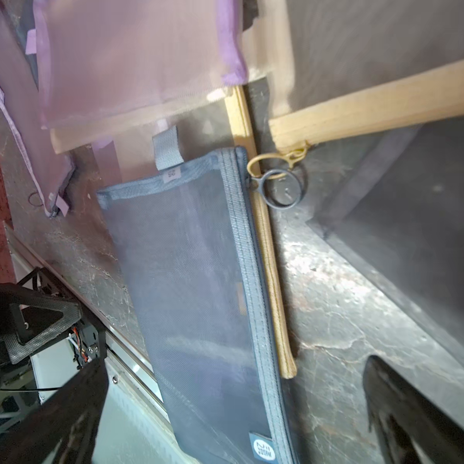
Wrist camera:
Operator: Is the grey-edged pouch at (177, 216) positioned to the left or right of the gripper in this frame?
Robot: left
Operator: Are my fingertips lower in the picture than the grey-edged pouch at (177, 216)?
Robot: yes
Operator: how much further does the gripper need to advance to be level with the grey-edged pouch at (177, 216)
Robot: 0.093 meters
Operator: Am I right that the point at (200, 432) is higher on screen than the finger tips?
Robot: no
